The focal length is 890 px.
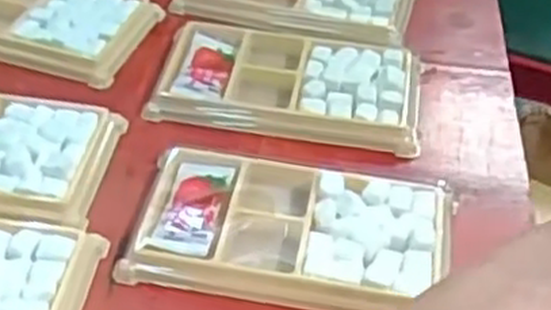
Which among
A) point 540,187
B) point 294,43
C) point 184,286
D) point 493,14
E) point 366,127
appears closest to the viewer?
point 184,286

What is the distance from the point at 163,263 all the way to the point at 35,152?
0.287 ft

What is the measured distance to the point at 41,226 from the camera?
379mm

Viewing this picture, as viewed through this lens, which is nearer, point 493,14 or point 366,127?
point 366,127

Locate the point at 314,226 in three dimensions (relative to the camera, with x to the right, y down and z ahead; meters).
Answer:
(0.017, 0.031, 0.390)

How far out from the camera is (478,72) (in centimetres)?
49.6

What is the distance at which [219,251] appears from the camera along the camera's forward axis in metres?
0.366

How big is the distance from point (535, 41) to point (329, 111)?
4.832 ft

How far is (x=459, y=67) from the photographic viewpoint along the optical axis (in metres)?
0.498

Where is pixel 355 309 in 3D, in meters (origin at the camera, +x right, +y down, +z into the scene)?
(0.032, 0.062, 0.363)

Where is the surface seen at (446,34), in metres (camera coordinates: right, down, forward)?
(0.100, -0.070, 0.519)

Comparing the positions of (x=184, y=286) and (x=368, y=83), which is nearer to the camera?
(x=184, y=286)

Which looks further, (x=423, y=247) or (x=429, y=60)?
(x=429, y=60)

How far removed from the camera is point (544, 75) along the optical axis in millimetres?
1391

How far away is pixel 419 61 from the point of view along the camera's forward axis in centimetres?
49.4

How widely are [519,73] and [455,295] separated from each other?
3.946 feet

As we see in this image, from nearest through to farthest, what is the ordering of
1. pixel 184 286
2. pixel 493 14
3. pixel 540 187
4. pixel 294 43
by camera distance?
1. pixel 184 286
2. pixel 294 43
3. pixel 493 14
4. pixel 540 187

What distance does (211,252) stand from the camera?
37.3cm

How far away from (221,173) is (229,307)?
2.79 inches

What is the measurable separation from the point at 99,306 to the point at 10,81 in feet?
0.569

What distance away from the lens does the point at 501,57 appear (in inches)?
20.13

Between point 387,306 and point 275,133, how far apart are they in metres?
0.118

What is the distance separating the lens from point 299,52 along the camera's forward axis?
494 millimetres
